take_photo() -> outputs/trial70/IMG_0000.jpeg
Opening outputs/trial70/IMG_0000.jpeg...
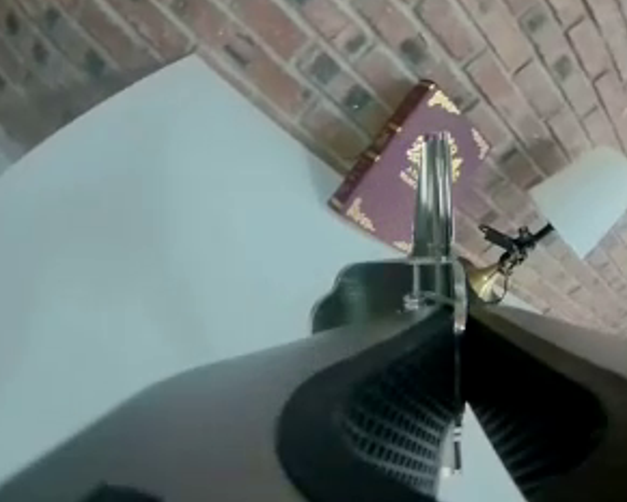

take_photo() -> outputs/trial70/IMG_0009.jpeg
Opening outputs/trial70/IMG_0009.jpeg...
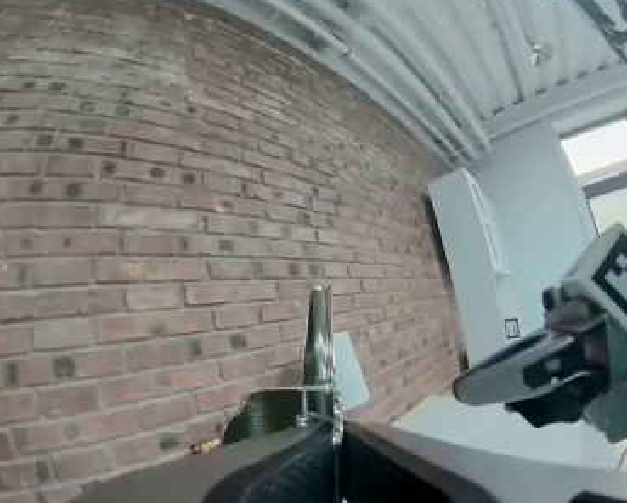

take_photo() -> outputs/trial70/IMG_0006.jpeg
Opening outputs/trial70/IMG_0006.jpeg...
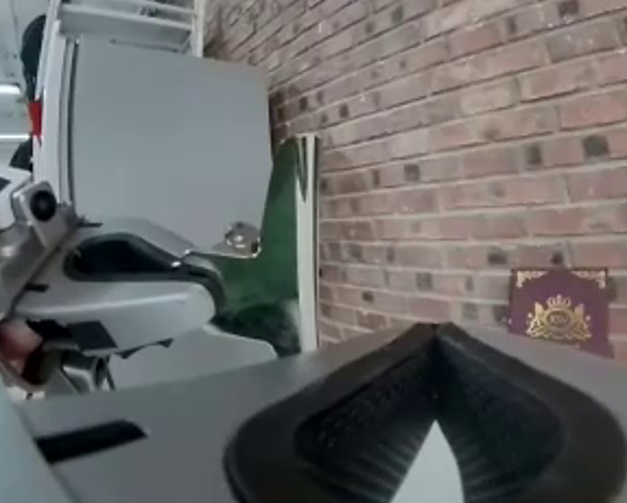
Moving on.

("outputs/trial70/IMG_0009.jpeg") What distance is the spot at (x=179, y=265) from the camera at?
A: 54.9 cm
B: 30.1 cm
A: 54.9 cm

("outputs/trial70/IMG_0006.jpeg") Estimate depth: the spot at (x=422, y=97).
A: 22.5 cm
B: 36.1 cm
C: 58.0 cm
C: 58.0 cm

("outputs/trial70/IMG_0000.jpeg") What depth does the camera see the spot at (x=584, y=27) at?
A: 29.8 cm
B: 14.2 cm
A: 29.8 cm

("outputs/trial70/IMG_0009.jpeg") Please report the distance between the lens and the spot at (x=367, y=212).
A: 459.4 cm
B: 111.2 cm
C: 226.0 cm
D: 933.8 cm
B: 111.2 cm

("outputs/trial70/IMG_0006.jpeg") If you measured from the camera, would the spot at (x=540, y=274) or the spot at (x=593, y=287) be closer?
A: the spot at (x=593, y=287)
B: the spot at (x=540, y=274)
A: the spot at (x=593, y=287)

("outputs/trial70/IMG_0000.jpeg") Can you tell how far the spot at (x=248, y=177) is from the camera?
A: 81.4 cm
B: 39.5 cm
B: 39.5 cm

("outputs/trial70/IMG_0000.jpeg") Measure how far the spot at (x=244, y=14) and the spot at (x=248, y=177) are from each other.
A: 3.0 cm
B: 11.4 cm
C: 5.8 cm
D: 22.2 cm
D: 22.2 cm

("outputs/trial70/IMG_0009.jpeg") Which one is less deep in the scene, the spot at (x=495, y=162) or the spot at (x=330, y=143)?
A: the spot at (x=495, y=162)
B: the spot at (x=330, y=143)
B: the spot at (x=330, y=143)

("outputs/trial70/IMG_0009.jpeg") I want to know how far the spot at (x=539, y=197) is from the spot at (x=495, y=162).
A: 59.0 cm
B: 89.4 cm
A: 59.0 cm

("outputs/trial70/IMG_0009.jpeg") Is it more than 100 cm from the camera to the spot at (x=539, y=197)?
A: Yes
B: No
A: Yes

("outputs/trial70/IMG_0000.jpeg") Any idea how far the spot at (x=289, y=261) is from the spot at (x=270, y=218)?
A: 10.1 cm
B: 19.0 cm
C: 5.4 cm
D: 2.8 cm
C: 5.4 cm

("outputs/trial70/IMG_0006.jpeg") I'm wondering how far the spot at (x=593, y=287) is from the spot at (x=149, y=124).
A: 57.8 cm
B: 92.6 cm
B: 92.6 cm

